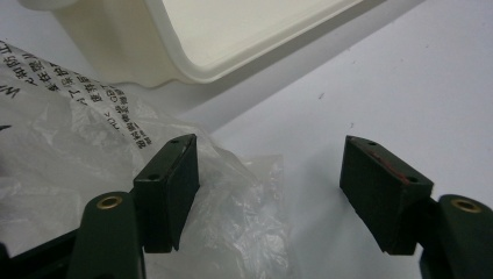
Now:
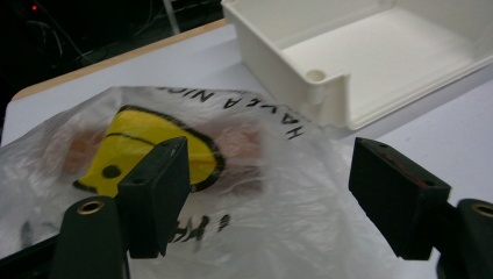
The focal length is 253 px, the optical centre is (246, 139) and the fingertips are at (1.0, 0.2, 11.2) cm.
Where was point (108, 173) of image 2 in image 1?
out of view
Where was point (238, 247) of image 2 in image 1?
out of view
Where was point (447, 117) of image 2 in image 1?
[380, 54]
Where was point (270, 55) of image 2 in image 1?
out of view
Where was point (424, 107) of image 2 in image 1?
[344, 39]
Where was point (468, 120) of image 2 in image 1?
[411, 56]
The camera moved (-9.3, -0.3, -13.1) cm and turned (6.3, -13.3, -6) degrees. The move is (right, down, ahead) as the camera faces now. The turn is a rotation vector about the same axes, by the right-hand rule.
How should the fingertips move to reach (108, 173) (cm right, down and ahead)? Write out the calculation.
Same point in image 1: out of view, so can't triangulate
Depth by eye ~ 18.1 cm
Right of the camera = (x - centre x) * depth / focal length = (108 - 246) * 18.1 / 253 = -9.9 cm
Down from the camera = (y - centre y) * depth / focal length = (173 - 139) * 18.1 / 253 = 2.4 cm
From the fingertips = (right, down, depth) - fingertips = (-9.9, 2.4, 18.1) - (1.0, 0.2, 11.2) = (-10.9, 2.2, 6.9) cm
Would the fingertips close on that exact spot? no
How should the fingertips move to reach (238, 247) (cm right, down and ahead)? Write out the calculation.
Same point in image 1: out of view, so can't triangulate
Depth by eye ~ 20.5 cm
Right of the camera = (x - centre x) * depth / focal length = (238 - 246) * 20.5 / 253 = -0.6 cm
Down from the camera = (y - centre y) * depth / focal length = (247 - 139) * 20.5 / 253 = 8.8 cm
From the fingertips = (right, down, depth) - fingertips = (-0.6, 8.8, 20.5) - (1.0, 0.2, 11.2) = (-1.6, 8.6, 9.3) cm
Would the fingertips close on that exact spot? no
